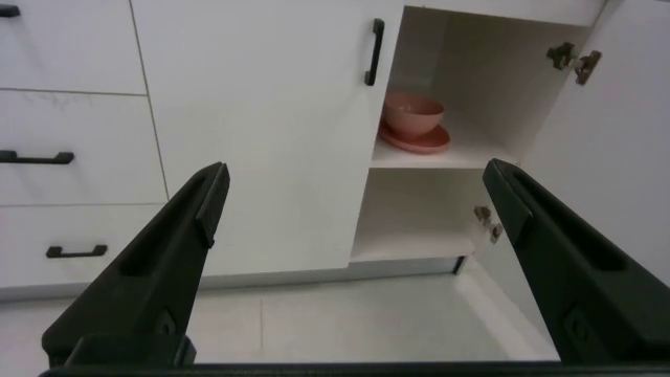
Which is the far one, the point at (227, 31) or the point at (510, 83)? the point at (510, 83)
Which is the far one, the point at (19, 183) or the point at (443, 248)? the point at (443, 248)
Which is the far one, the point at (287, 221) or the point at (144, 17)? the point at (287, 221)
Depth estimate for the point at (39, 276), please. roughly 682 millimeters
